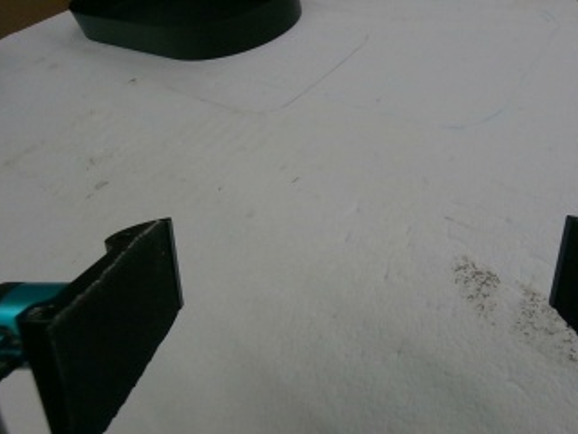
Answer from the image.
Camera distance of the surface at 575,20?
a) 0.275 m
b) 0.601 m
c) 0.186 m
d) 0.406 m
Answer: a
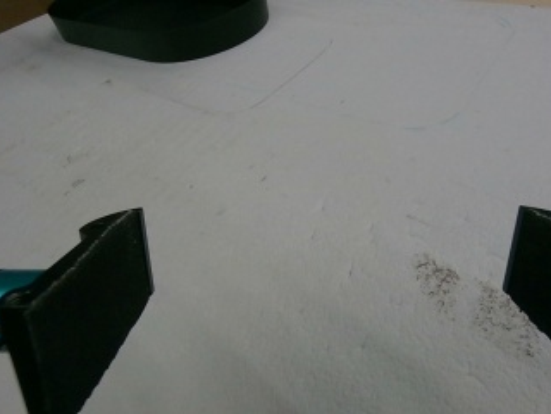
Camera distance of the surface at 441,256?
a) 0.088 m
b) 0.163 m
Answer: b
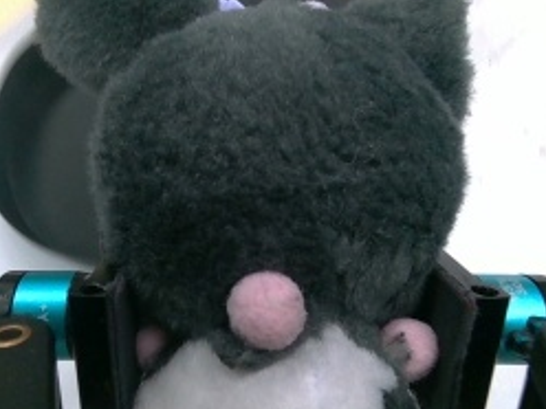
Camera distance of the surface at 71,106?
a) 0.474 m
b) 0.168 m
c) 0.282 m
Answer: c
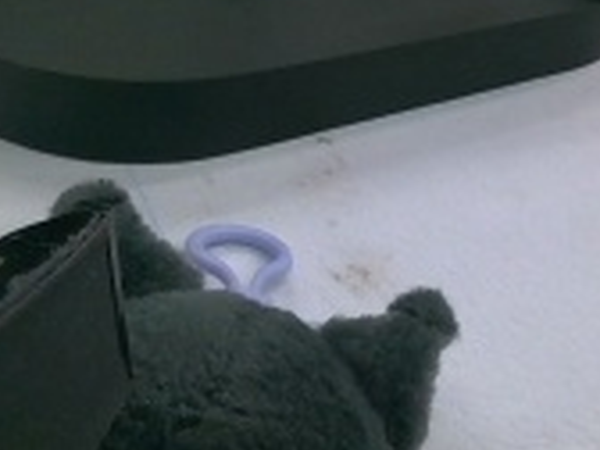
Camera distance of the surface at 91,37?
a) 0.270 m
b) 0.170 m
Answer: a
